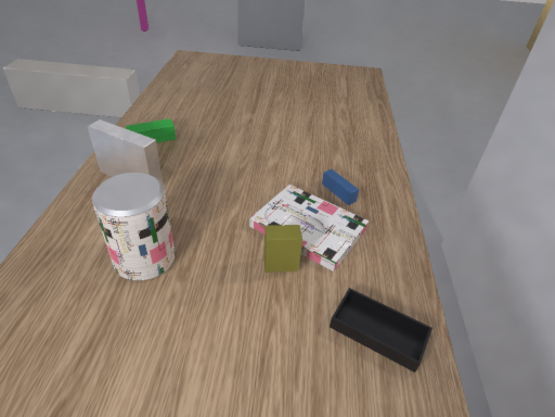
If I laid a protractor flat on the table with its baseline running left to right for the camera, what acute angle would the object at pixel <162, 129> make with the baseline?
25°
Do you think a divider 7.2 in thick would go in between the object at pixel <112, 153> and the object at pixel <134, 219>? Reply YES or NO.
NO
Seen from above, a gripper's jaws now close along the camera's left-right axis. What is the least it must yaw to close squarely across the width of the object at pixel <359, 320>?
62°
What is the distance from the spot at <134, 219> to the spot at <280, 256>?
6.7 in
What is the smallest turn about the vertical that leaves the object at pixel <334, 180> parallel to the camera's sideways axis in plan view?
55°
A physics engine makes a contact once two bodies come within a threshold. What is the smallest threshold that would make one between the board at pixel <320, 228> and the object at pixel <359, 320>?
1.6 in
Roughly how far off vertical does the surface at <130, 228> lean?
0°
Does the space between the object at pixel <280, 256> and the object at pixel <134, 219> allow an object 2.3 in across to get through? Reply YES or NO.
YES
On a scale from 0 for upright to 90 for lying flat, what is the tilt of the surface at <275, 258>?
0°
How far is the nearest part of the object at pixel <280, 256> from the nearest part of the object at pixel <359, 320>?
2.6 in
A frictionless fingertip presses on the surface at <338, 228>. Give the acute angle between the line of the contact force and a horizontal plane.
90°
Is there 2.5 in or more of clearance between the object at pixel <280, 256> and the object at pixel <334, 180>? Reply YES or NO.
YES
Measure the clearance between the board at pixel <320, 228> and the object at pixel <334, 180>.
1.1 in
